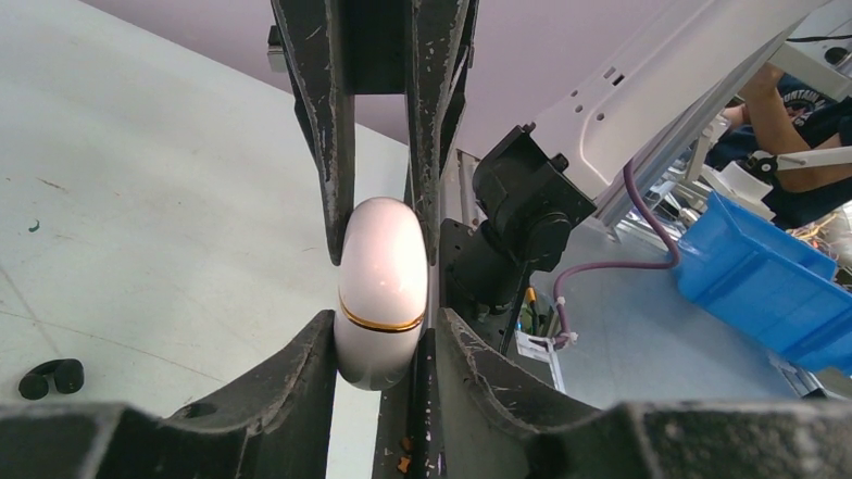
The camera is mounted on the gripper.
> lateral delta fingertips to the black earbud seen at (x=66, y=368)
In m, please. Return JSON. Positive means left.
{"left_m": 0.165}
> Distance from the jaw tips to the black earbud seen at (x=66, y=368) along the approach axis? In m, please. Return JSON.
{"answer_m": 0.027}
